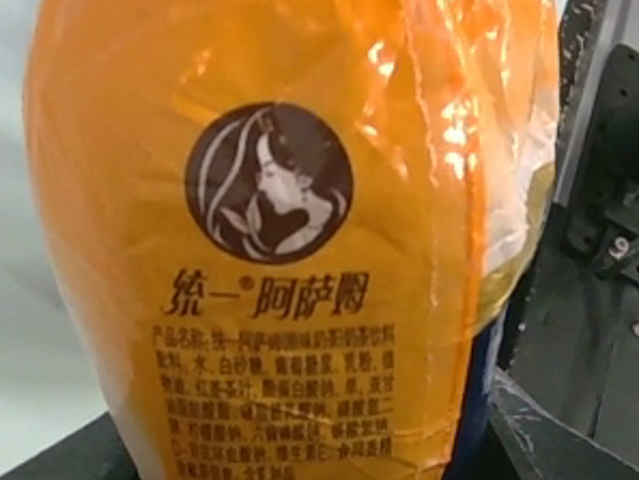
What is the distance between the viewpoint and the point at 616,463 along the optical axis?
0.303 feet

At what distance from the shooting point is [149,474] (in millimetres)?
89

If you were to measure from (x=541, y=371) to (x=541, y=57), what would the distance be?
42.5 centimetres

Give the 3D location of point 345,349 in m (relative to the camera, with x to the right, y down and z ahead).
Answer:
(0.002, 0.010, 0.080)

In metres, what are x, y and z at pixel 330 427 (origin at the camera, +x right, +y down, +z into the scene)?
(0.001, 0.019, 0.084)

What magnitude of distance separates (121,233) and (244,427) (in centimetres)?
2.3

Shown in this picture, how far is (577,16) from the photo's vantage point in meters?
0.66

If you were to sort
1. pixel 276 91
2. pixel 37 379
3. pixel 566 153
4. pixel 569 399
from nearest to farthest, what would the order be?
pixel 276 91 < pixel 37 379 < pixel 569 399 < pixel 566 153

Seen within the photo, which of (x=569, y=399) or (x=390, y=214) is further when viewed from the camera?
(x=569, y=399)

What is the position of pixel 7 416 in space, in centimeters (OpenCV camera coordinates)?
(-14.5, 8.2, 39.1)

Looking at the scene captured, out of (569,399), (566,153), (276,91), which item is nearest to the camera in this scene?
(276,91)

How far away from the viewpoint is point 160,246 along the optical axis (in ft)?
0.25

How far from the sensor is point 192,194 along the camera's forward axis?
74 millimetres

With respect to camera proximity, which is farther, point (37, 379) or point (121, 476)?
point (37, 379)

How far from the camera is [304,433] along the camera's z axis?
0.276 feet

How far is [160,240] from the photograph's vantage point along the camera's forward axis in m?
0.08

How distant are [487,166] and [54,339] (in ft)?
1.21

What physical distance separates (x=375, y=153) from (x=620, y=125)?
0.53 metres

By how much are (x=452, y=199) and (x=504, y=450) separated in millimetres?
35

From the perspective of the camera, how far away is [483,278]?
8.3 centimetres

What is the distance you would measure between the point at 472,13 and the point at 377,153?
18 mm

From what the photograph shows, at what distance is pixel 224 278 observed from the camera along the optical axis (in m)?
0.08
